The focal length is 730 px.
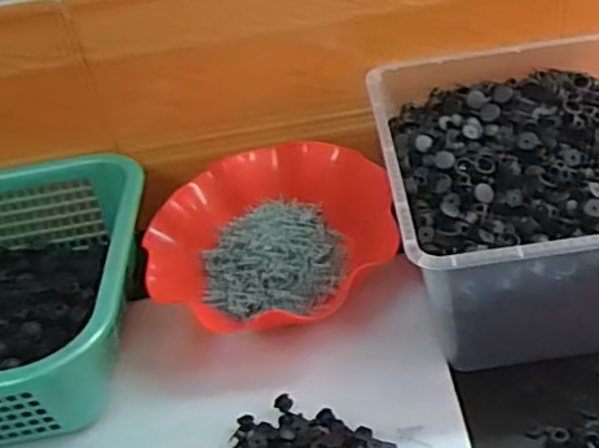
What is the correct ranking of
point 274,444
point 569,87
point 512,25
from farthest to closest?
point 512,25, point 569,87, point 274,444

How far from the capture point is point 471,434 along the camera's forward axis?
1.715 ft

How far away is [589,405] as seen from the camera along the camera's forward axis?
523 millimetres

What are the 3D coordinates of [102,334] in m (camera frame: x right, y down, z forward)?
(-0.142, 0.081, 0.541)

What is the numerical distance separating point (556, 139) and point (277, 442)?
0.326 m

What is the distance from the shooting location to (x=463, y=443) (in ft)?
1.706

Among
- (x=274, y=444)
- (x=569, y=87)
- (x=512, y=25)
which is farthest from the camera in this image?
(x=512, y=25)

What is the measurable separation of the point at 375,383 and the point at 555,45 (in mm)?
374

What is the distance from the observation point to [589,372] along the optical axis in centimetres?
54.8

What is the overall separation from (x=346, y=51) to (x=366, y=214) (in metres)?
0.162

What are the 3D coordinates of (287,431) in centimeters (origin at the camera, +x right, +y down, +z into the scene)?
(-0.8, 15.2, 53.3)

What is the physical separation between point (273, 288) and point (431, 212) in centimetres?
16.7

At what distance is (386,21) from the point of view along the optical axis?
0.696 m

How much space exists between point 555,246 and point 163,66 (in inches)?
16.70

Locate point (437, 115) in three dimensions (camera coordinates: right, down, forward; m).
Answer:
(0.123, -0.096, 0.640)

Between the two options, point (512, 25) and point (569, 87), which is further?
point (512, 25)

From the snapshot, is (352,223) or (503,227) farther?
(352,223)

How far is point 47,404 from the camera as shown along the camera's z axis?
1.817 feet

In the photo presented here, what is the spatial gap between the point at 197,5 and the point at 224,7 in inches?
0.98

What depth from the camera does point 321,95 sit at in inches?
30.05

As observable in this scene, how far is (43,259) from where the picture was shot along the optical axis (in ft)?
2.486

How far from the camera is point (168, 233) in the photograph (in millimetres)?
711

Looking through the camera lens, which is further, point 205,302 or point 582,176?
point 205,302
